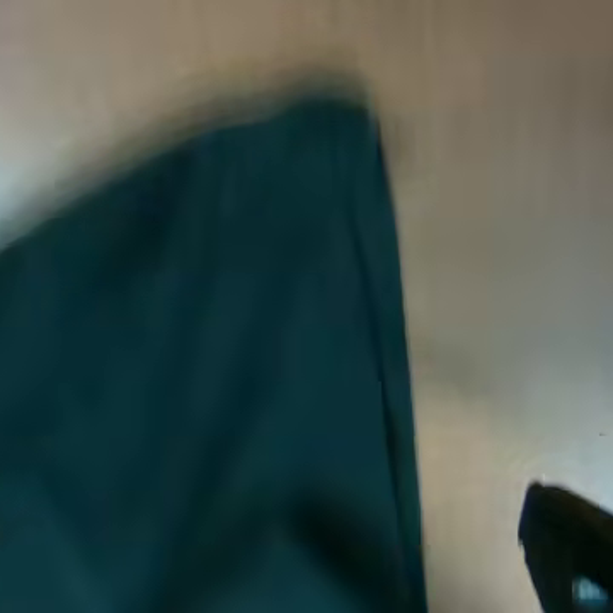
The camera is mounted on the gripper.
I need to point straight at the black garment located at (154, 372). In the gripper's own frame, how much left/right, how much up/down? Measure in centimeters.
Shift 4.2 cm to the left and 3.6 cm down.
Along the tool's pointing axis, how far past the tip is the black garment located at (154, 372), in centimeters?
Roughly 10.2 cm ahead of the tips.
